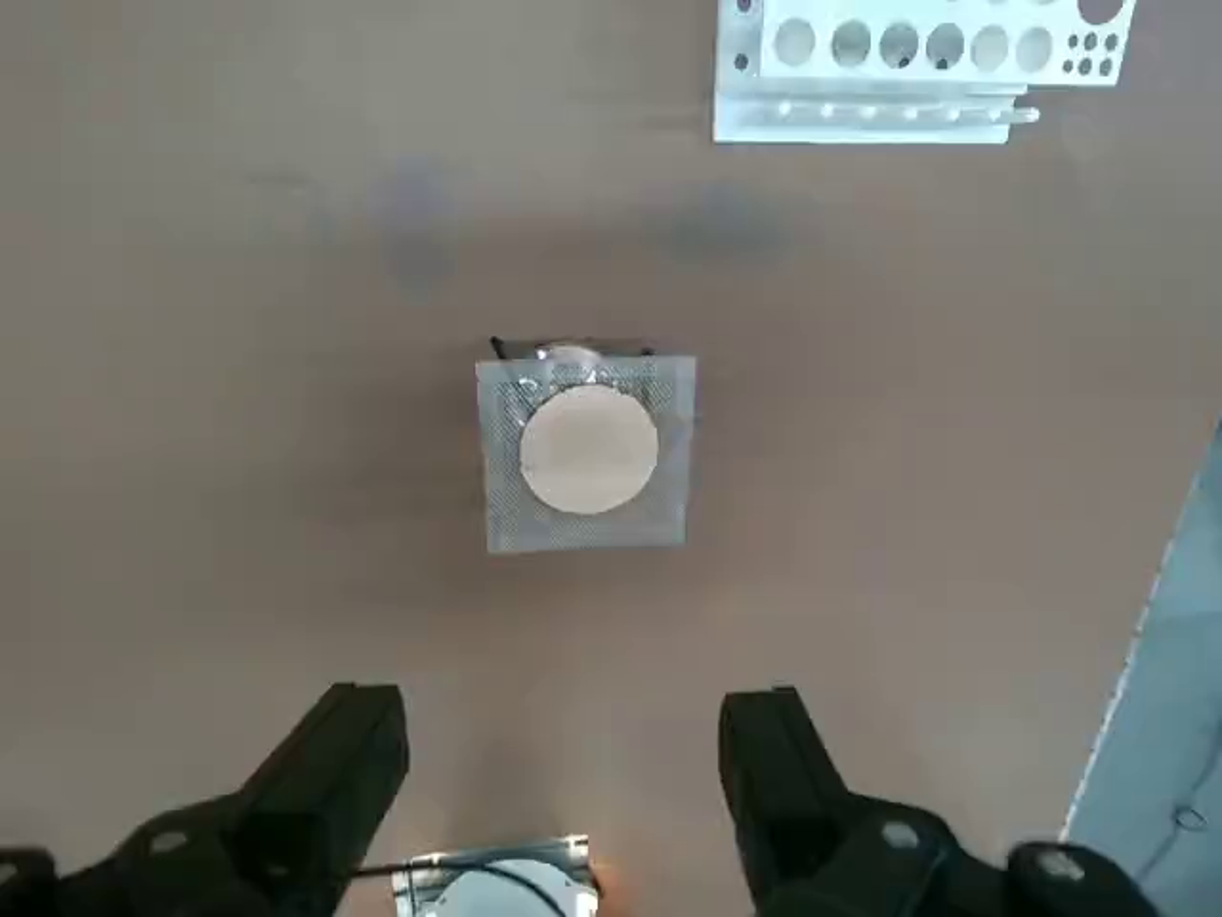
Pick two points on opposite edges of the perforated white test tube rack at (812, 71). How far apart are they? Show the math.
True size ~ 23.8 cm
Edges: (716, 71), (1119, 71)
Size in the image = 1119 - 716 = 403 px
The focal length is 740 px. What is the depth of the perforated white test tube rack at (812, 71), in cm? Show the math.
Depth = focal length * true size / size in the image = 740 * 23.8 / 403 = 43.7 cm
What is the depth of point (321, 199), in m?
0.480
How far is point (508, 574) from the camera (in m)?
0.613
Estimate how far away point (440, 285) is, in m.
0.513
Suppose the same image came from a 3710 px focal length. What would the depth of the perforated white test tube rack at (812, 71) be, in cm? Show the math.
Depth = focal length * true size / size in the image = 3710 * 23.8 / 403 = 219.1 cm
